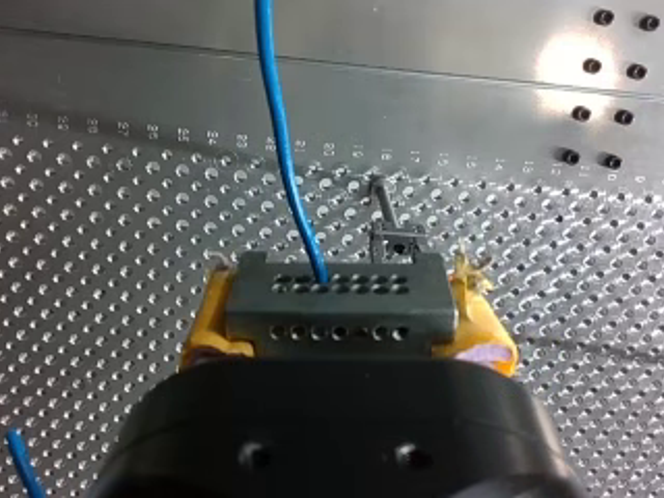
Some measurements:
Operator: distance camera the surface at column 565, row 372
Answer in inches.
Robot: around 19.5 inches
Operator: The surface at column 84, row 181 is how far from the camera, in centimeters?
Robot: around 43.8 centimeters
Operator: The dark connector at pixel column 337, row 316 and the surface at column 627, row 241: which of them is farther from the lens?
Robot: the surface at column 627, row 241
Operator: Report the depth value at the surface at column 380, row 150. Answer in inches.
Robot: around 17.0 inches
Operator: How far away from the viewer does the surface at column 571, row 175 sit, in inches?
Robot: around 17.3 inches
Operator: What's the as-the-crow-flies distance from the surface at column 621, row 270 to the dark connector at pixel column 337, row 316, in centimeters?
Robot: around 41.3 centimeters
